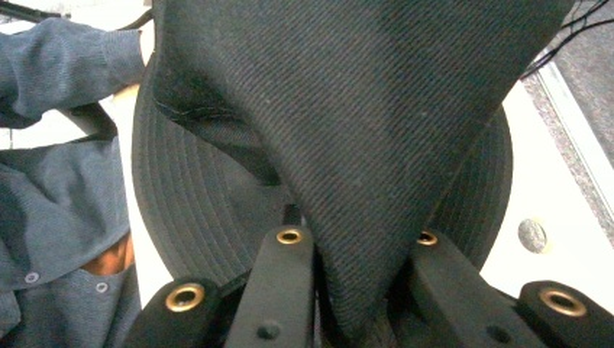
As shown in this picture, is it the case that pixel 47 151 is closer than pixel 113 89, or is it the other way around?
pixel 113 89

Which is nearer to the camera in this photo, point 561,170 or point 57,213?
point 57,213

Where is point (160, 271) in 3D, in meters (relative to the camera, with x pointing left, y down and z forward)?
(0.189, 0.127, 0.405)

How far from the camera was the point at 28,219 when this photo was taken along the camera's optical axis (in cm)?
39.5

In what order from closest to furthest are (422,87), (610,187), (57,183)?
(422,87) → (57,183) → (610,187)

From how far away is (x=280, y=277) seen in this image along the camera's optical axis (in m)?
0.065

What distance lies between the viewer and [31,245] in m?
0.387

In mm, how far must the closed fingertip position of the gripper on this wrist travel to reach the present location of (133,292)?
421

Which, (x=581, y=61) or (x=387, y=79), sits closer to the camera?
(x=387, y=79)

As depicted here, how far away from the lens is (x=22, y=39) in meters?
0.396

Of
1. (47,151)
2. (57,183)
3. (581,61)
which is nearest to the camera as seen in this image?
(57,183)

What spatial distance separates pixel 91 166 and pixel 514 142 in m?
0.630

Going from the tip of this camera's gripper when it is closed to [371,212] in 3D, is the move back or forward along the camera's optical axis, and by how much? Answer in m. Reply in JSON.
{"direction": "back", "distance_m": 0.048}

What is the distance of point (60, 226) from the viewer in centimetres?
40.3

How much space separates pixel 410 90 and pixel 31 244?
0.497m

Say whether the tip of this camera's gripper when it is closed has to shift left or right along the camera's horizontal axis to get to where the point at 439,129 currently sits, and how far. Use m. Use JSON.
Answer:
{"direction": "right", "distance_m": 0.017}

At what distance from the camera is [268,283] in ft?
0.209

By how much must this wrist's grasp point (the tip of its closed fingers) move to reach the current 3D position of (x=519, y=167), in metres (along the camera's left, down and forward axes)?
(-0.294, -0.015, 0.332)

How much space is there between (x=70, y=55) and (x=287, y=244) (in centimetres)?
46.6

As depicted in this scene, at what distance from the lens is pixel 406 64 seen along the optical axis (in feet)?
0.201

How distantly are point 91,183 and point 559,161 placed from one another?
68.3 centimetres

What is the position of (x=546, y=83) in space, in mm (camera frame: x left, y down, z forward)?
(-910, -342, 1183)

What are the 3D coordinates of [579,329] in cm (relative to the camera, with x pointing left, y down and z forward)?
(-4.6, 2.6, 5.3)

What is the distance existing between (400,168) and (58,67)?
0.501 m

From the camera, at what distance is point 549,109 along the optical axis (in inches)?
45.75

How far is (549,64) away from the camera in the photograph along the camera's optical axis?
3.946ft
